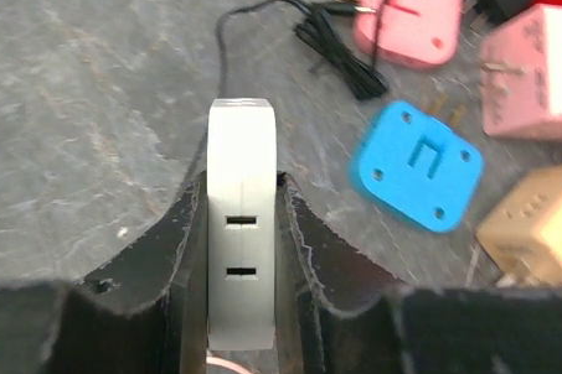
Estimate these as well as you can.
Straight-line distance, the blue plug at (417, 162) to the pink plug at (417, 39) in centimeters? 6.9 cm
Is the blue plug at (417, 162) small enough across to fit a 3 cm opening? no
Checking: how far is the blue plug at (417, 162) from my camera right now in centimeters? 28.4 cm
